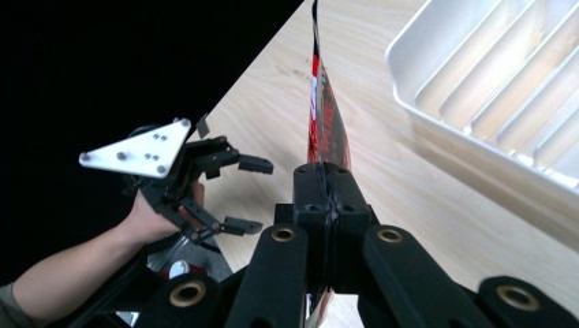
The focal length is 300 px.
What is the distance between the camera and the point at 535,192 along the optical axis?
242 mm

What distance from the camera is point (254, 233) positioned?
0.31 metres

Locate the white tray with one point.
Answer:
(492, 96)

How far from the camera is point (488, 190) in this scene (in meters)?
0.26

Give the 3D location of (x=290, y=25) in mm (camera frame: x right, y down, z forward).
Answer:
(2, -247, 528)

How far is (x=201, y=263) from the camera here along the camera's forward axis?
132.4 cm

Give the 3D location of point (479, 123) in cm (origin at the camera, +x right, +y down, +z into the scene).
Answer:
(15.3, -3.2, 23.7)

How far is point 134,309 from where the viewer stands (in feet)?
1.65

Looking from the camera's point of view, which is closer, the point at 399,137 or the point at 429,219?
the point at 429,219

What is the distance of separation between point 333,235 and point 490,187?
248 millimetres

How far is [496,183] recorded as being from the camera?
0.26 meters

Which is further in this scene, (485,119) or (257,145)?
(257,145)

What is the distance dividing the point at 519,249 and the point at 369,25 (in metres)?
0.33

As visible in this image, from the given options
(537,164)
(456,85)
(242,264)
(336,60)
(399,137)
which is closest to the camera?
(537,164)

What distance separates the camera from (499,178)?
26.0 centimetres

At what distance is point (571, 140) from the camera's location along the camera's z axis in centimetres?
23.9

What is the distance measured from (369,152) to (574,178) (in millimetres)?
173

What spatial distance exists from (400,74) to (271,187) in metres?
0.21
